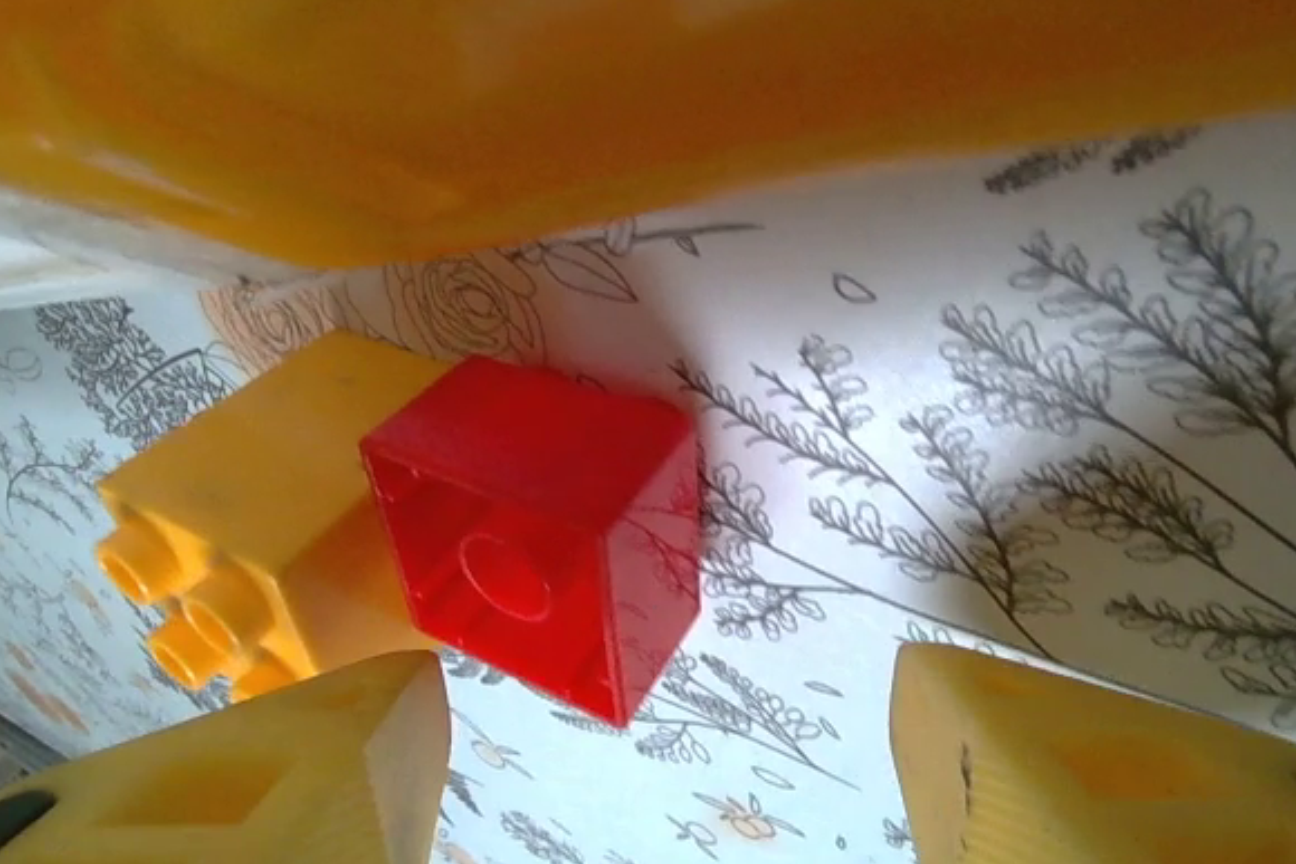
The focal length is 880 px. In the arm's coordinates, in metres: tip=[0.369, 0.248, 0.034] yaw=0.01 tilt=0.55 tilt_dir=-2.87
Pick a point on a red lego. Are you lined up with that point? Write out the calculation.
Red lego: pixel (532, 536)
Going straight down, the gripper lands at: (755, 558)
Offset right in the picture ≈ -0.016 m
Offset up in the picture ≈ 0.015 m
Picture right, in the arm's axes = (cos(yaw), sin(yaw)) = (cos(0.01), sin(0.01)) = (1.000, 0.010)
Picture up, in the arm's axes = (-sin(yaw), cos(yaw)) = (-0.010, 1.000)
Move = offset right · picture right + offset up · picture up = -0.016 · (1.000, 0.010) + 0.015 · (-0.010, 1.000) = (-0.016, 0.015) m
Target = tip + move = (0.369, 0.248) + (-0.016, 0.015) = (0.353, 0.263) m
Distance to move = √((-0.016)² + 0.015²) = 0.022 m
Lined up (within 0.02 m)? 0.022 ≥ 0.02, so no
